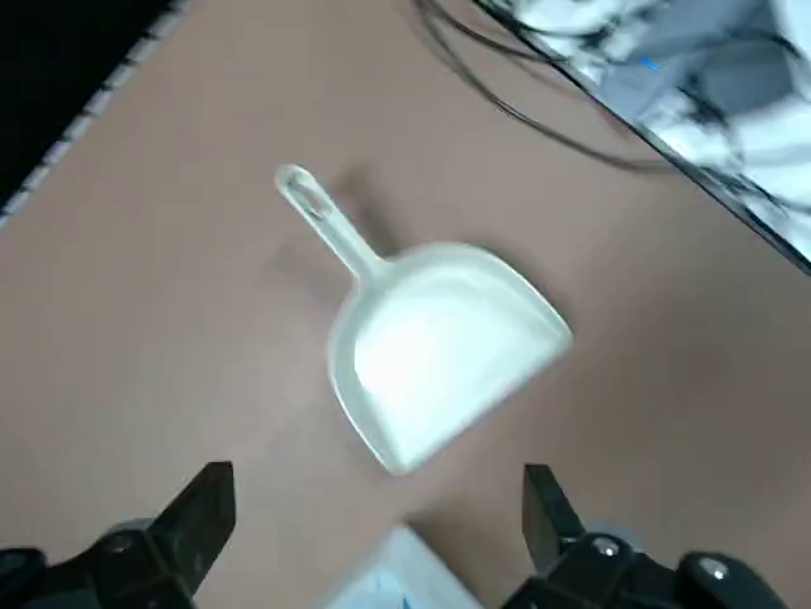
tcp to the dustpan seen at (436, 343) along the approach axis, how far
364 mm in the pointing direction.
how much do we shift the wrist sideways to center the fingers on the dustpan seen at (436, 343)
It's 32 mm right.
